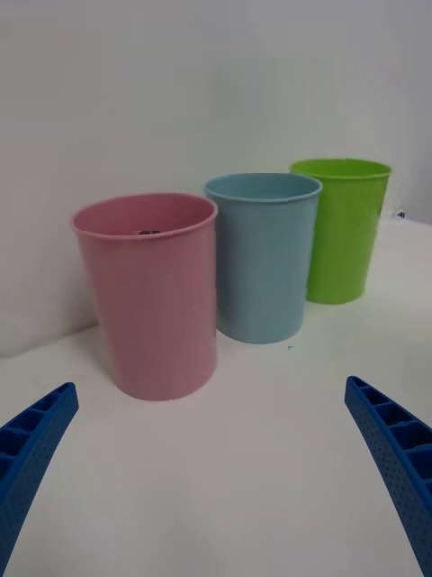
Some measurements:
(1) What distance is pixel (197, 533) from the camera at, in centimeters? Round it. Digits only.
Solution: 31
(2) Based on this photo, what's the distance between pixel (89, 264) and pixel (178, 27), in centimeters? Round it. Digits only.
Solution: 35
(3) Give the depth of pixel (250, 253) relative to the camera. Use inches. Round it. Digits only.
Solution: 18
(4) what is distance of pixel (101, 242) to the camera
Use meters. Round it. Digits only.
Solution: 0.34
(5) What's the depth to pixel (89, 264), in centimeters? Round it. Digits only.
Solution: 37
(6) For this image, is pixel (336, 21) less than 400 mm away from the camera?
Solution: No.
